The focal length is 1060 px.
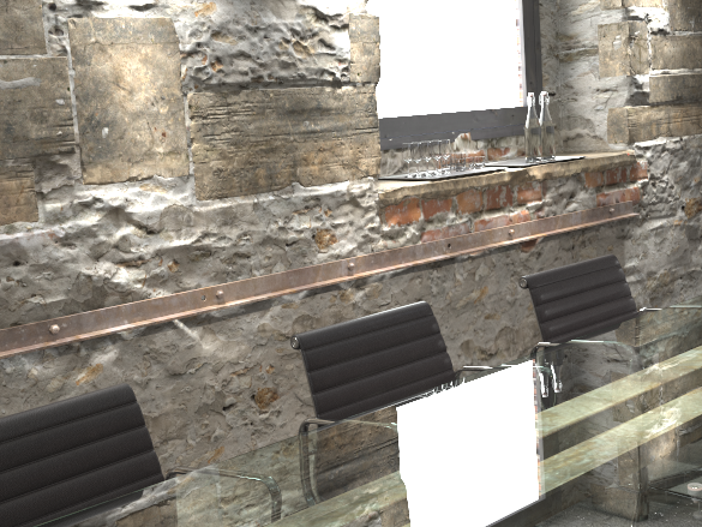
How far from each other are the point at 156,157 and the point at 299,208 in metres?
0.58

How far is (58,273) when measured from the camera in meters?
2.95

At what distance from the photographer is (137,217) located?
311 cm

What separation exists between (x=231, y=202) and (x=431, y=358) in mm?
908

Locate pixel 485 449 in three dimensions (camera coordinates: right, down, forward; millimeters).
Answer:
(257, 355, 2044)

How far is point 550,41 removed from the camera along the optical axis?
16.6ft

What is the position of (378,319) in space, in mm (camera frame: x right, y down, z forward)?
(71, 145, 2745)

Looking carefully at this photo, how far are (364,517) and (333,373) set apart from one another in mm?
855

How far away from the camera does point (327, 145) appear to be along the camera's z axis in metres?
3.61

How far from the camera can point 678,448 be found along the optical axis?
6.48 feet

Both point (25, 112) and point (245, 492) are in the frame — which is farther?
point (25, 112)

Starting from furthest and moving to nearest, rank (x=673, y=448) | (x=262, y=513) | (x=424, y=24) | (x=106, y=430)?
(x=424, y=24) > (x=106, y=430) > (x=673, y=448) > (x=262, y=513)

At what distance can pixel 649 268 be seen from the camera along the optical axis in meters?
5.06

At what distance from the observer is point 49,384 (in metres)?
2.96

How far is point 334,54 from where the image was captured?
3.59m

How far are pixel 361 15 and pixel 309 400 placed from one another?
134 centimetres

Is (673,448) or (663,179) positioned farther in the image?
(663,179)

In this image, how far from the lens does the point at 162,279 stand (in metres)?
3.20

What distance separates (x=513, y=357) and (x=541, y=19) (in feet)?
5.51

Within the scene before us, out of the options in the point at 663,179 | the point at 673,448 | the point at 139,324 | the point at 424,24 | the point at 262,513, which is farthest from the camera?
the point at 663,179

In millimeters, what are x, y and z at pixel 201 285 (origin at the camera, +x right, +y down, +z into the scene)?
(-464, 66, 3301)

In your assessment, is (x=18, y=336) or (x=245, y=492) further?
(x=18, y=336)

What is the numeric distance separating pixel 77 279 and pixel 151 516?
1291mm
